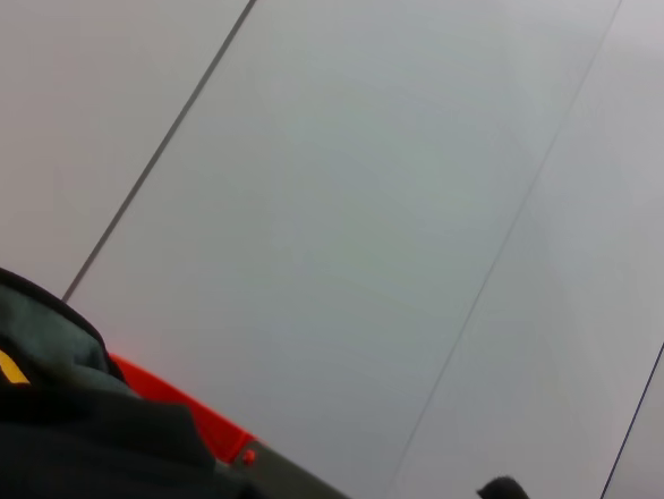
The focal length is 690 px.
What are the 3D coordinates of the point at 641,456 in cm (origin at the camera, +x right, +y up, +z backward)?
(41.8, -27.9, -93.9)

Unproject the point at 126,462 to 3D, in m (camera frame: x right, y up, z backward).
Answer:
(-0.070, -0.073, -0.238)

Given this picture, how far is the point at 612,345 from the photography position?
2.968 ft

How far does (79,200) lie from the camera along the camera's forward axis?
460 mm

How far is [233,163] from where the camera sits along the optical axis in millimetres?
528

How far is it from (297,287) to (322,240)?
0.150 ft

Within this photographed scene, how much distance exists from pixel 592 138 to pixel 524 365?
0.916ft

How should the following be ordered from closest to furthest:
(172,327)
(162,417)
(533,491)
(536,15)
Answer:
1. (162,417)
2. (172,327)
3. (536,15)
4. (533,491)

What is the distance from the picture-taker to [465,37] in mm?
666

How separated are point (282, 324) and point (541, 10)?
43.5 cm

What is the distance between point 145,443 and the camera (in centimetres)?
25.6

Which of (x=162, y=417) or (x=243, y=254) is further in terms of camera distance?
(x=243, y=254)

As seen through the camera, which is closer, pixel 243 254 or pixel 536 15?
pixel 243 254

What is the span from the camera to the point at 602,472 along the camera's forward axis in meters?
0.93

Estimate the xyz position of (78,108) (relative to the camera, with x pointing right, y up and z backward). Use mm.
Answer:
(-163, 91, -448)

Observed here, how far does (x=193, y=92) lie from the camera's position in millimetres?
499

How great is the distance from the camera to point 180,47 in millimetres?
486

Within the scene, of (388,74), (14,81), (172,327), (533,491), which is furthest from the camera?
(533,491)

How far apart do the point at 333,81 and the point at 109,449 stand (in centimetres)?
40.4

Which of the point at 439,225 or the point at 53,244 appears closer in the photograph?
the point at 53,244

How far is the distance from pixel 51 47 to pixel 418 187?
13.66 inches

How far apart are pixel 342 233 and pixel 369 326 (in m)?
0.10

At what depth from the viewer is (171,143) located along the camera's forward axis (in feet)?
1.62
